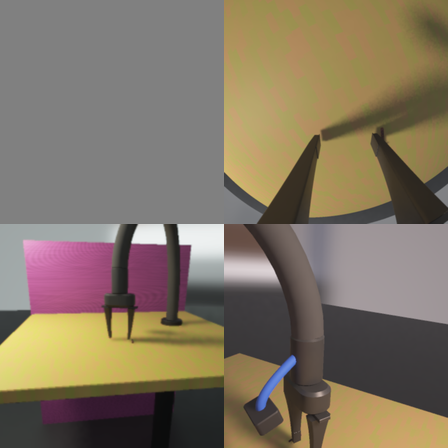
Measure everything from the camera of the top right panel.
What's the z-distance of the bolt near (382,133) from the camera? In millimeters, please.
approximately 119 mm
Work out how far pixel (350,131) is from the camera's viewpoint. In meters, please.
approximately 0.123 m
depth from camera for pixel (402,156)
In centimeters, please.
approximately 14.4 cm
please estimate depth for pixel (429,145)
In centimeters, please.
approximately 14.1 cm
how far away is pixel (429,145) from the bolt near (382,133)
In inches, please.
approximately 4.5 in
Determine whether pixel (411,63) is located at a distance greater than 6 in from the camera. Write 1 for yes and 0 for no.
0
